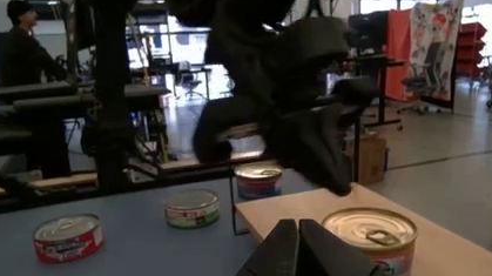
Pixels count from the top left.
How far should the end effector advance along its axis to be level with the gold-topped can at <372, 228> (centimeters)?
22.1 cm
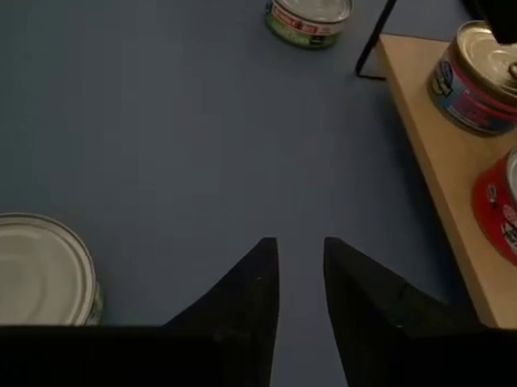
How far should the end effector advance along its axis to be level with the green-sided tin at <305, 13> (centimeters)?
27.3 cm
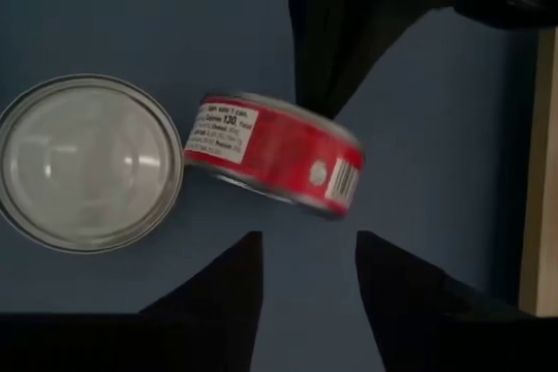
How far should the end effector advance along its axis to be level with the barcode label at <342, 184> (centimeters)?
1.8 cm
